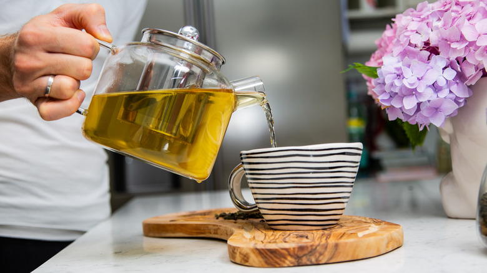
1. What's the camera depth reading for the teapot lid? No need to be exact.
It's roughly 61 centimeters from the lens.
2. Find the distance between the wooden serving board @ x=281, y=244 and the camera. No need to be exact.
Looks like 57 centimeters.
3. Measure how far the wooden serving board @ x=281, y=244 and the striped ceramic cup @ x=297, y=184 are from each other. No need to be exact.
approx 6 centimeters
